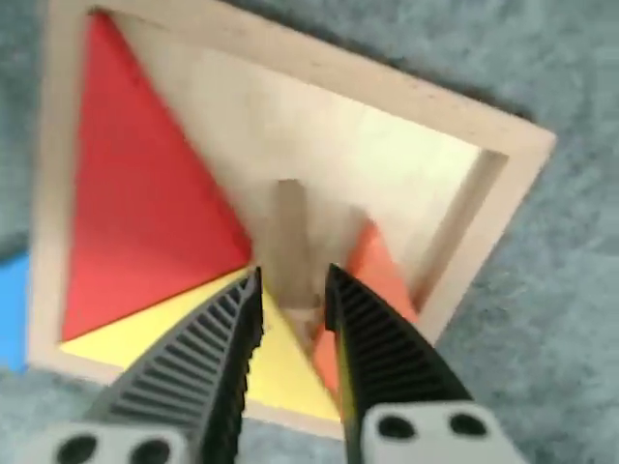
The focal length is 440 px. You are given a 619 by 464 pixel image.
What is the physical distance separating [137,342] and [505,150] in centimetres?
11.8

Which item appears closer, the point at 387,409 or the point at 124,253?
the point at 387,409

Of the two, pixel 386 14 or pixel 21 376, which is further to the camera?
pixel 21 376

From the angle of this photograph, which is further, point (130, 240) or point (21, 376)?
point (21, 376)

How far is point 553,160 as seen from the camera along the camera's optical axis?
0.383 ft

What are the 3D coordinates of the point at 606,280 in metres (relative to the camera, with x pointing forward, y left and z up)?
(0.136, -0.095, -0.017)

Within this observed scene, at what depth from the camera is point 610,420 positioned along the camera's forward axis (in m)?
0.166

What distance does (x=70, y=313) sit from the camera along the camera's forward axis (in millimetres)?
130

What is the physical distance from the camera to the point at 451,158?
0.373 feet

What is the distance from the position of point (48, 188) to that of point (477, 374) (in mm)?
144

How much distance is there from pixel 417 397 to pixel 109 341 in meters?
0.097

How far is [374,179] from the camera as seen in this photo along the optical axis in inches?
4.57

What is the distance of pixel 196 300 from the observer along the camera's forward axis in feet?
0.423

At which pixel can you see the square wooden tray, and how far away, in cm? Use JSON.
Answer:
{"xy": [504, 146], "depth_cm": 10.8}

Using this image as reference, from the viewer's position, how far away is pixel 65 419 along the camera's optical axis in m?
0.162

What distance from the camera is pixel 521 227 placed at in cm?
12.6

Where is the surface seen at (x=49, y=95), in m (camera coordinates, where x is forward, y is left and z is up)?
(0.101, 0.057, 0.030)

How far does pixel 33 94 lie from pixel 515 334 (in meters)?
0.156

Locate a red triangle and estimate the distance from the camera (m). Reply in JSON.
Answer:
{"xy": [145, 212], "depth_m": 0.115}
